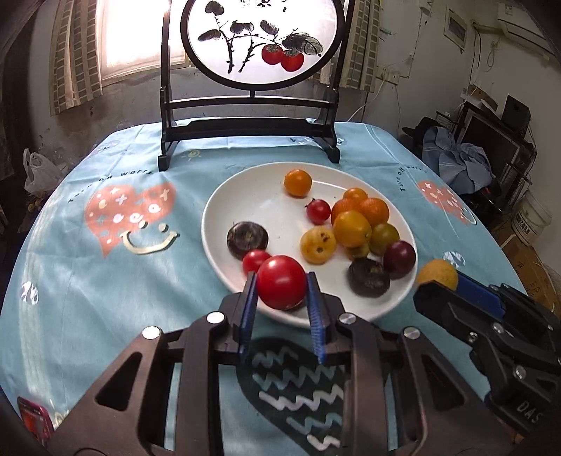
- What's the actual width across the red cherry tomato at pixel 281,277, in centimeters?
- 2.7 cm.
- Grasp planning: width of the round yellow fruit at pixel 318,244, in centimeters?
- 3.8 cm.
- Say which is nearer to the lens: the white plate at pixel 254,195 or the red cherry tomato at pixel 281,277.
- The red cherry tomato.
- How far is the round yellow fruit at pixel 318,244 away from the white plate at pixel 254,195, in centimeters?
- 12.6 cm.
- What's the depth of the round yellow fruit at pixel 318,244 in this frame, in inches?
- 8.3 in.
